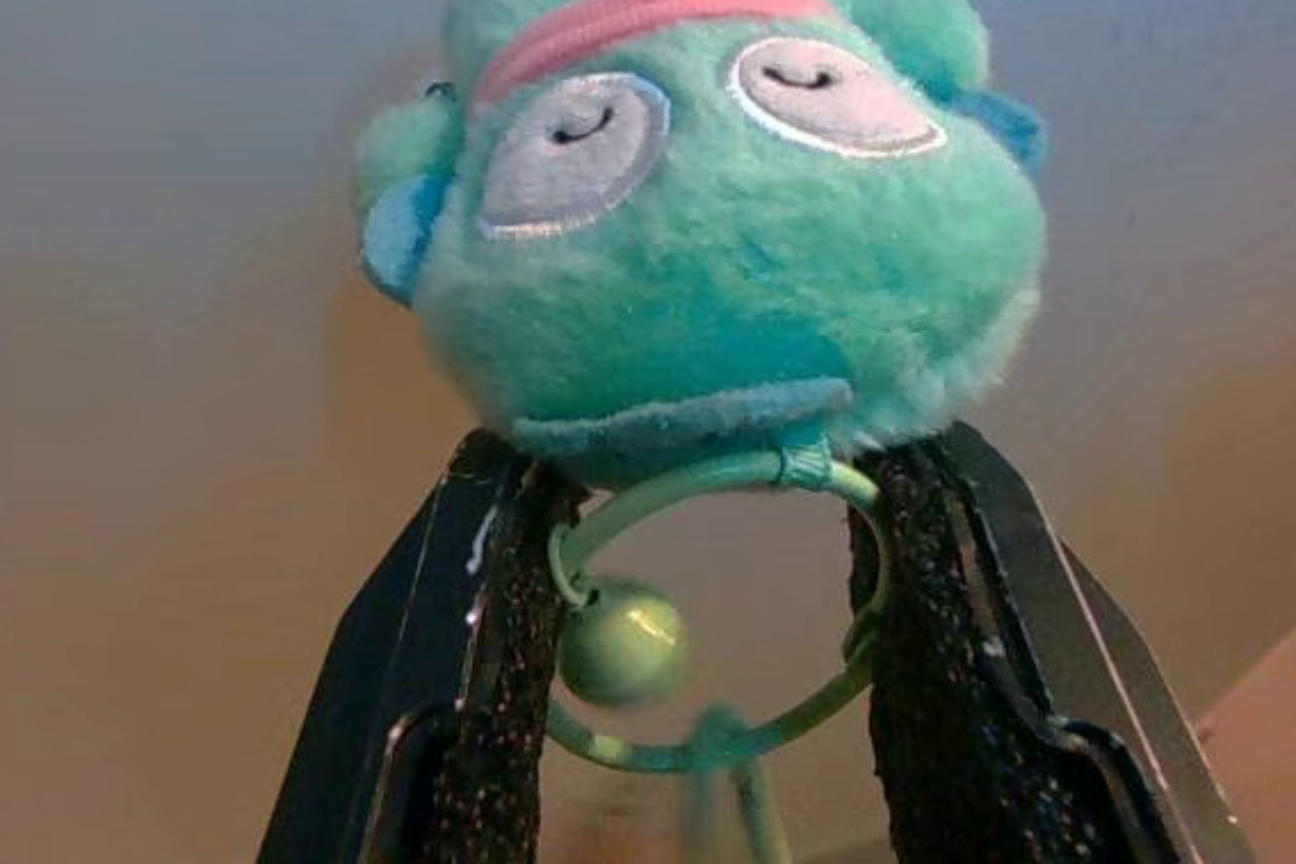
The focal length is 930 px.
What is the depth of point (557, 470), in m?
0.090
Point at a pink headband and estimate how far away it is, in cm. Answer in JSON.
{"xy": [646, 5], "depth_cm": 10.6}
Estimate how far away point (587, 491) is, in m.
0.093
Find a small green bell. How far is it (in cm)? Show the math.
Location: (621, 648)
Opposite edges: (602, 708), (643, 585)
Apparent size = √((643 - 602)² + (708 - 585)²) = 130 px
True size ≈ 1.3 cm
Depth = focal length × true size / apparent size = 930 × 1.3 / 130 = 9.3 cm
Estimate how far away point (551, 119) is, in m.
0.098
